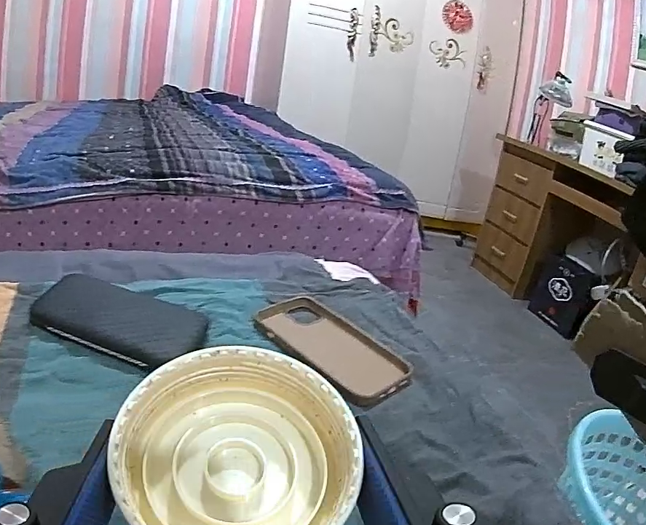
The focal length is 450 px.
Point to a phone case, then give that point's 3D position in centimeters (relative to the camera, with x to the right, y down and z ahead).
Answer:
[336,349], at (1.3, 7.7, 40.0)

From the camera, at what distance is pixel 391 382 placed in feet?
1.215

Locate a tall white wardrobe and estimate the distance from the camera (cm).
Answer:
[395,44], 231.1 cm

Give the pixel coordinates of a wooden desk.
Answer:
(547, 218)

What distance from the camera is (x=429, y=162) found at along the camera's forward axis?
2664 millimetres

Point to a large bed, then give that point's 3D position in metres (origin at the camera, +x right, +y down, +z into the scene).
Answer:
[103, 167], at (-0.461, -0.218, 0.877)

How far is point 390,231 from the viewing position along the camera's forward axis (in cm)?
108.4

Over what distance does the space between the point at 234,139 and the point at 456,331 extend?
3.373 ft

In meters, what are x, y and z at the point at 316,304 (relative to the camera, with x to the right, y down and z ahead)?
(-0.007, 0.042, 0.457)

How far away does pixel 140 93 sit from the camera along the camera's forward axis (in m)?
2.482

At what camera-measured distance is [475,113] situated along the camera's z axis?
264.2 cm

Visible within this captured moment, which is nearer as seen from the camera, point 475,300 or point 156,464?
point 156,464

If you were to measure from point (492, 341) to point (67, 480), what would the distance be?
1716 millimetres

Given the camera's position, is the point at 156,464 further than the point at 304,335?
No

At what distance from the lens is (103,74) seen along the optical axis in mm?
2345

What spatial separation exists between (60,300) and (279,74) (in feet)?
7.101

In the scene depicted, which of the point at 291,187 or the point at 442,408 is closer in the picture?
the point at 442,408

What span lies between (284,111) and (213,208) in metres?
1.500

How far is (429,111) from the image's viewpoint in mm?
2538

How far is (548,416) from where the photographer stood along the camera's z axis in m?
1.237

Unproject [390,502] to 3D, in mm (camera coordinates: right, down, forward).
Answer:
(16, 47, 81)
